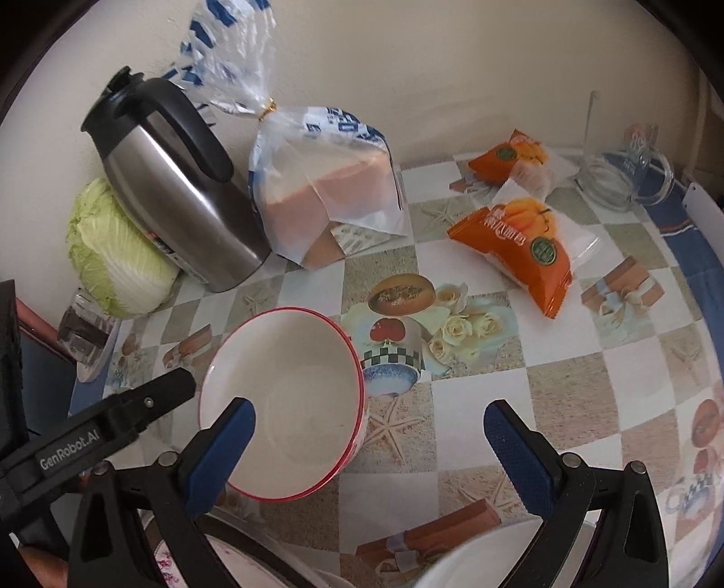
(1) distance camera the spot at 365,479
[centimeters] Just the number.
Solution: 16.2
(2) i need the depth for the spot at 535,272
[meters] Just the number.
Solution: 0.164
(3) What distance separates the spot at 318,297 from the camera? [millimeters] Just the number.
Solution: 245
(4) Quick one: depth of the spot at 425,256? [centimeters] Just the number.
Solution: 23.2
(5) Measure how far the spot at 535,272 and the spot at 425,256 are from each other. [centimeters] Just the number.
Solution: 9.6
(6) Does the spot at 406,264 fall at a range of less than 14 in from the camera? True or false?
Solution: true
